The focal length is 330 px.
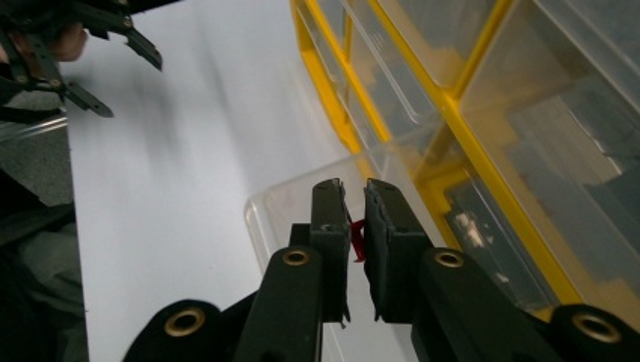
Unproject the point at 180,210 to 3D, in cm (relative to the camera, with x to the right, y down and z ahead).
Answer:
(-15.7, 3.3, 36.9)

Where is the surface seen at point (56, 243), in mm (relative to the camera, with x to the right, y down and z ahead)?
(-356, 85, 440)

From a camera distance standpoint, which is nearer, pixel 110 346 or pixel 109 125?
pixel 110 346

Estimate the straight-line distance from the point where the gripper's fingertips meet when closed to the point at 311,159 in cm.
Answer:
27.5

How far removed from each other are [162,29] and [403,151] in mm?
466

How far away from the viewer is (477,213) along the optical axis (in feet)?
0.757

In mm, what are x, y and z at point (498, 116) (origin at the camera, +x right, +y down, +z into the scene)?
(73, -26, 133)

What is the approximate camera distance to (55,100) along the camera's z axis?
1.246m

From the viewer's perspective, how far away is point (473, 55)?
0.422ft

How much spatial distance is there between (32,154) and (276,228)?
1.437m

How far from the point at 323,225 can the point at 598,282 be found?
11.0 cm

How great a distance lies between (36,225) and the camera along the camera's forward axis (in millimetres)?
462

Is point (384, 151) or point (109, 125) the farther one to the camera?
point (109, 125)

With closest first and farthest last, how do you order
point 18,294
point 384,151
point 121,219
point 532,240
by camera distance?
point 532,240, point 384,151, point 121,219, point 18,294

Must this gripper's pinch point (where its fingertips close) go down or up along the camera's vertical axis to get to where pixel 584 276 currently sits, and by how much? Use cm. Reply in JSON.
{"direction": "down", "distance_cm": 2.9}

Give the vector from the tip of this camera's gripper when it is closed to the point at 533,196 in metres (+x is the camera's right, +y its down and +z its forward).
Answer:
(0.077, 0.000, 0.018)

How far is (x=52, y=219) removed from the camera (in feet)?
1.578

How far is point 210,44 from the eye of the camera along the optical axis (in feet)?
1.536

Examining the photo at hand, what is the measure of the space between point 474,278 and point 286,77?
0.412 meters

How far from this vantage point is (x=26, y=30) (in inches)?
11.26

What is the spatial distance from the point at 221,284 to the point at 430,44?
29.1 cm

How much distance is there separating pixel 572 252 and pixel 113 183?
43.0 cm

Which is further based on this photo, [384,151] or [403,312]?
[384,151]

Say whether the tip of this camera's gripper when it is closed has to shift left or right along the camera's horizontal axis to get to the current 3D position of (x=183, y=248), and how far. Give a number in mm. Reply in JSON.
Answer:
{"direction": "left", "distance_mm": 155}

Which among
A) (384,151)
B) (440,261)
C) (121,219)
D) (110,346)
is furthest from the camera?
(121,219)

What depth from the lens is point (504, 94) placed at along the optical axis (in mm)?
127

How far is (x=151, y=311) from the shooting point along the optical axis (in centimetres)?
32.7
